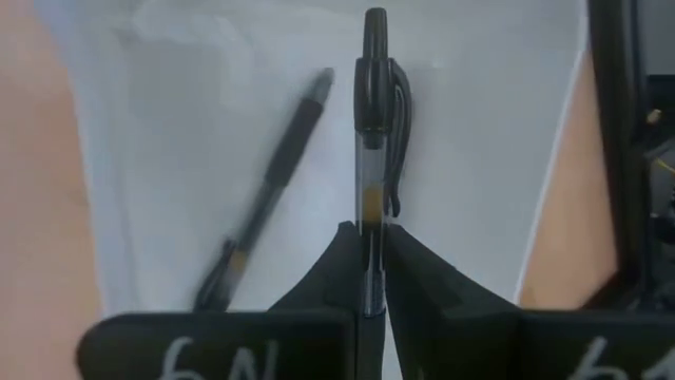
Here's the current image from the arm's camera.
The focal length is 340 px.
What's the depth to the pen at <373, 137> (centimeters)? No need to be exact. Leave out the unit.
9
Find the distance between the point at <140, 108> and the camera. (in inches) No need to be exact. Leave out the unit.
5
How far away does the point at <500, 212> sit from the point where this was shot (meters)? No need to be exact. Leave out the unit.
0.24
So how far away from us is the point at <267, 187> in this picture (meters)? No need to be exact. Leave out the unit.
0.16
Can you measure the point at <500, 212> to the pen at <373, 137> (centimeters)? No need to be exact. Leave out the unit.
19
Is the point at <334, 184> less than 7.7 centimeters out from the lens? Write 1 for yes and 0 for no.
0
